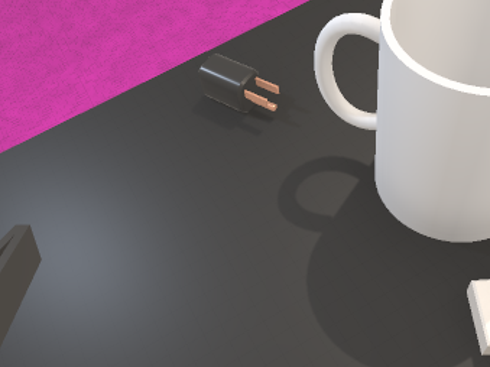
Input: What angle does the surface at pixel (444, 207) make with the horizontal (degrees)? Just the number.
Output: 89
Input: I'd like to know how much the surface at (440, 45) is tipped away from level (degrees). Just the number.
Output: 90
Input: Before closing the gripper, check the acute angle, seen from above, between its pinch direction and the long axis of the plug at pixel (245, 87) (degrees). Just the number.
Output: 35
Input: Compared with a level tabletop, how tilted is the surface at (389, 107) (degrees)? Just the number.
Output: 89
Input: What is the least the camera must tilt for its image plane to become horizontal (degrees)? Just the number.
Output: 35
